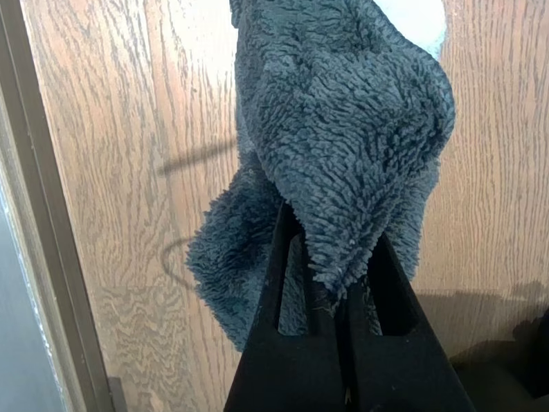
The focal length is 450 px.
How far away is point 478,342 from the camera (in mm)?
560

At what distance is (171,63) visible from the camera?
1.479ft

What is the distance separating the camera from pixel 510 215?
1.619 ft

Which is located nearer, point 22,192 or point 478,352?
point 22,192

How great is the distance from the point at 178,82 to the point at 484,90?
306 mm

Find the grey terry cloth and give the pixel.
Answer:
(334, 124)

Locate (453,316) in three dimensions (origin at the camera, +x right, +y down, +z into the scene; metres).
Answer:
(0.222, 0.136, 0.546)

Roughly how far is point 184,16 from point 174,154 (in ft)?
0.450

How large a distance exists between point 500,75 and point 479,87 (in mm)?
22

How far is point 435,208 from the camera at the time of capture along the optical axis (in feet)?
1.625

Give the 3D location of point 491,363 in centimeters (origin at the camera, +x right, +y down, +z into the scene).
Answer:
(27.8, 20.1, 55.9)

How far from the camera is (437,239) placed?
1.668 feet

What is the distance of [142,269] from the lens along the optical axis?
1.771 feet

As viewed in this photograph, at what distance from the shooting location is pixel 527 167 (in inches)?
18.56

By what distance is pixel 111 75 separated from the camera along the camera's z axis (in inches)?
18.03

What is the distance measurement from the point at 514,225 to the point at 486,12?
0.754 ft

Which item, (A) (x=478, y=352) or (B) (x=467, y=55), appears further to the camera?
(A) (x=478, y=352)
